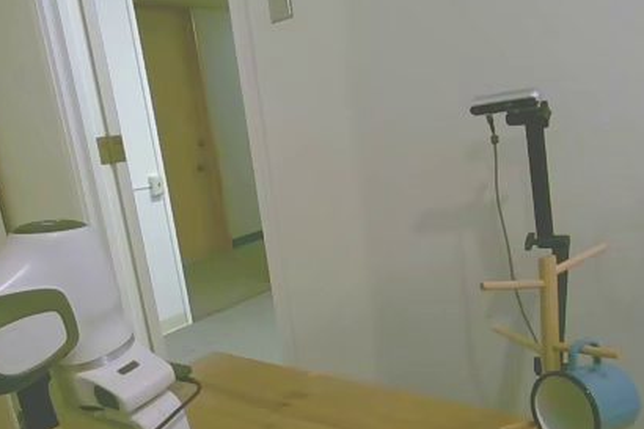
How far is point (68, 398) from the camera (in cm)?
61.7
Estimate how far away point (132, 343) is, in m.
0.630
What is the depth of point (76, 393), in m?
0.608
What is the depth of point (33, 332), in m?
0.528
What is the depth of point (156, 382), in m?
0.597
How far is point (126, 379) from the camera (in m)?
0.593
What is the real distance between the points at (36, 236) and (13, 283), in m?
0.049
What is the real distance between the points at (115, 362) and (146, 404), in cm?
5.3
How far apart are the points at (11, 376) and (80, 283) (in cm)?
10.3
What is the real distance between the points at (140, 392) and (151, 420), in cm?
3.0
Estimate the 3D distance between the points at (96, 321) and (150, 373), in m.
0.071
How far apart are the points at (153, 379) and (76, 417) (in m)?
0.152
